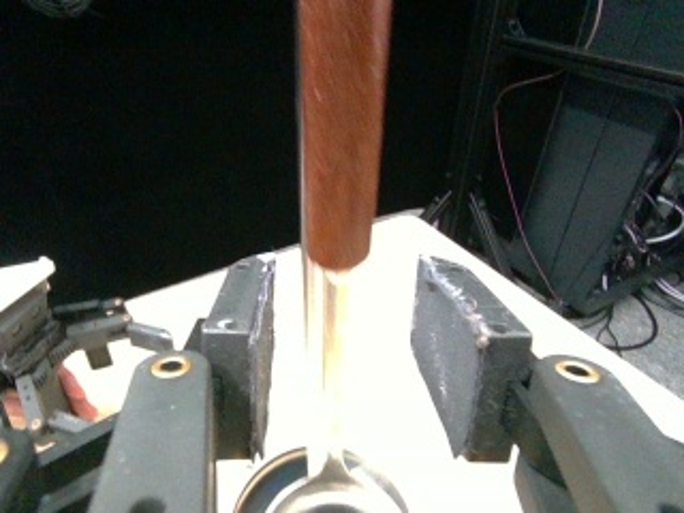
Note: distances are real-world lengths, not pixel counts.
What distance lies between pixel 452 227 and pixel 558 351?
838 mm

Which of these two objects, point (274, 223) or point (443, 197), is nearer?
point (274, 223)

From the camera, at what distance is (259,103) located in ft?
3.181

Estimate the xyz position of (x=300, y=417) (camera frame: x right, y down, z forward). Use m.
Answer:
(-0.037, 0.142, 0.406)

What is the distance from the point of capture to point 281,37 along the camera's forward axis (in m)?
0.931

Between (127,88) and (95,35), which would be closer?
(95,35)

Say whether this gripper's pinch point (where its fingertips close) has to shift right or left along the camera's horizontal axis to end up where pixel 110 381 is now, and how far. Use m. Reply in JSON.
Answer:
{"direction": "left", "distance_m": 0.221}

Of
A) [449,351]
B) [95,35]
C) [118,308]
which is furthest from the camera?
[95,35]

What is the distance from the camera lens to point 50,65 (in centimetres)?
70.8

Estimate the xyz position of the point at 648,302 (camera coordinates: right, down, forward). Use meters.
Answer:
(0.915, 0.139, 1.480)

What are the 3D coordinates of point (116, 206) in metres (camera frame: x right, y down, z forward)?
(-0.451, -0.100, 0.886)

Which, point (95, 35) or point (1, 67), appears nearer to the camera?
point (1, 67)

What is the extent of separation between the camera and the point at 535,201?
131.7 centimetres

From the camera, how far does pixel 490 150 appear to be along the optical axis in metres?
1.368

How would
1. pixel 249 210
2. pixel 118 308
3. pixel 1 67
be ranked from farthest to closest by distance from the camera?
pixel 249 210
pixel 1 67
pixel 118 308

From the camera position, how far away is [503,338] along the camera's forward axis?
0.238ft

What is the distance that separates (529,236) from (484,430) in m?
1.388

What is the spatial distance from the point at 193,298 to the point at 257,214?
1.973ft

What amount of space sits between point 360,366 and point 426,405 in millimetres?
71

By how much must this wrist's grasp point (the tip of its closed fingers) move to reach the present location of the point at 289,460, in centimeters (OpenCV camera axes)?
(-4.0, 15.5, 25.4)

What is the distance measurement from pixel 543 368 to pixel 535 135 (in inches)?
51.48

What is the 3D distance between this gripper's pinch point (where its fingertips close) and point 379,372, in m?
0.355

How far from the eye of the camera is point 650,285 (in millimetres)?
1532

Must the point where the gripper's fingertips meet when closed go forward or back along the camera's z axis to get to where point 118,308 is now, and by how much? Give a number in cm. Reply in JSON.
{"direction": "forward", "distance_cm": 24.5}

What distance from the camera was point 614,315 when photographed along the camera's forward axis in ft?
4.686

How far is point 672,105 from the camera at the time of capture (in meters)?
1.007

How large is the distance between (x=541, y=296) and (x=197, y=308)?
1.148 metres
